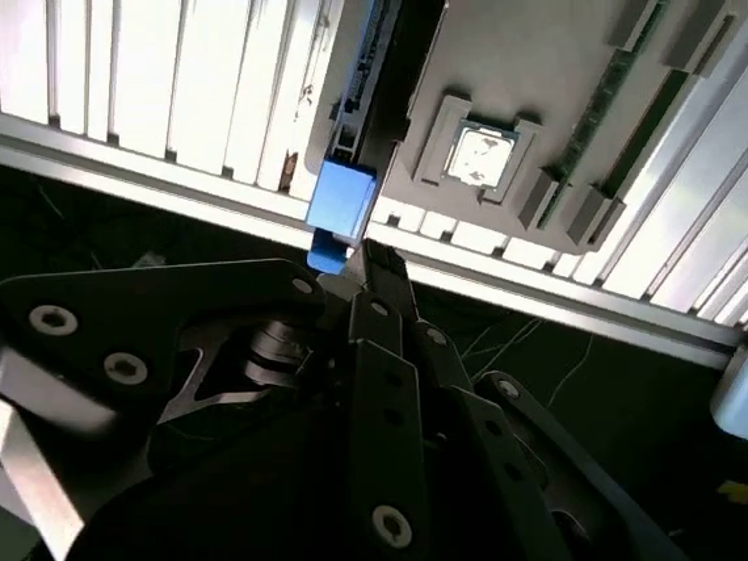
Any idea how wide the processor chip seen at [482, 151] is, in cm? Roughly 3.5 centimetres.
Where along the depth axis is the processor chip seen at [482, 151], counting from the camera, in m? About 0.317 metres from the camera.
